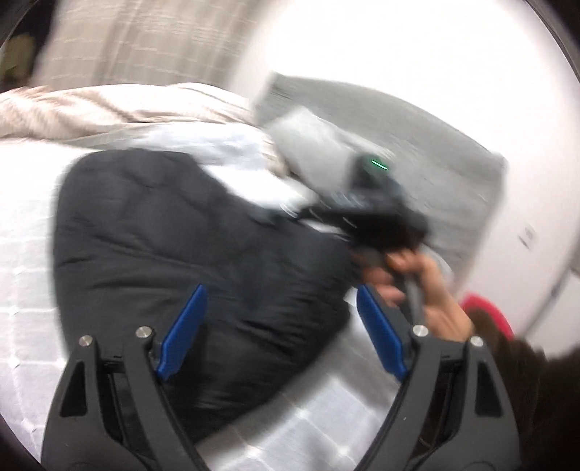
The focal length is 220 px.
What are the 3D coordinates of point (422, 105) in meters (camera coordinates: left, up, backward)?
(-0.735, 0.701, -0.912)

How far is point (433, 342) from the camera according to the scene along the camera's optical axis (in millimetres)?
67

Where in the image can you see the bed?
[29, 275]

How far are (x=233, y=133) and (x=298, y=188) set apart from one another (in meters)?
0.381

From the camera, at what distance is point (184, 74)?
5.245 ft

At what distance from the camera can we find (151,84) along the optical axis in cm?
144.6

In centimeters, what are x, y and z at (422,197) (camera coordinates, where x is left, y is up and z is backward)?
(-64.4, 18.1, -93.7)

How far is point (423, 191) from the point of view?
0.931 m

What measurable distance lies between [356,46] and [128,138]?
1.491m

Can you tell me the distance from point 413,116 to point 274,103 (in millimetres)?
1010

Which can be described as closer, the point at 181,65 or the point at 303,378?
the point at 303,378

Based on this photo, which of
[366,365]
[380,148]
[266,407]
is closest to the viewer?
[266,407]

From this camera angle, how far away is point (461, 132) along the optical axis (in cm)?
76.0

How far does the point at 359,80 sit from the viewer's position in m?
1.132

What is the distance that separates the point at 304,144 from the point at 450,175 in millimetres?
775

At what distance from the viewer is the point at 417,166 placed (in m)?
0.945

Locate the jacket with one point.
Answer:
(189,246)

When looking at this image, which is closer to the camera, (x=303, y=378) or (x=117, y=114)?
(x=303, y=378)

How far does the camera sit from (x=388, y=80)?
100.4cm
